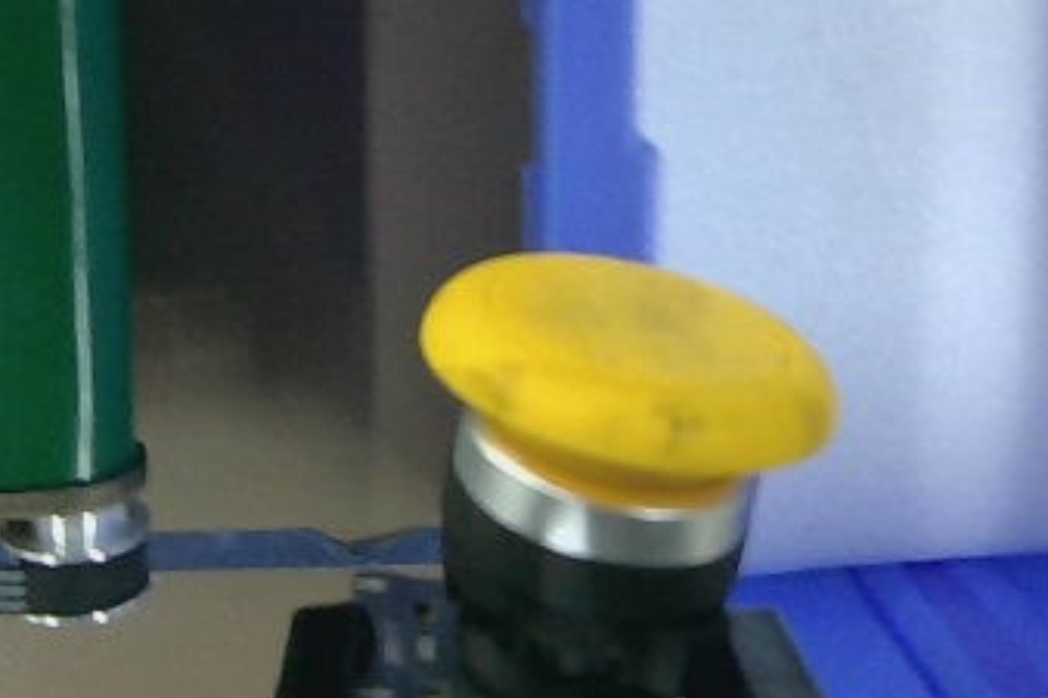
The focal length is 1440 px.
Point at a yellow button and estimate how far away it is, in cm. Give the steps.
Pixel: (646, 389)
Endpoints: (423, 319), (820, 443)
Span in the image = sqrt((820 - 423)^2 + (443 - 319)^2) = 416 px
True span ≈ 4.2 cm
Distance = focal length * true span / span in the image = 1440 * 4.2 / 416 = 14.5 cm
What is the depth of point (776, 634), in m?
0.148
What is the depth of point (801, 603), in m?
0.307
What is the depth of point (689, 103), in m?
0.296
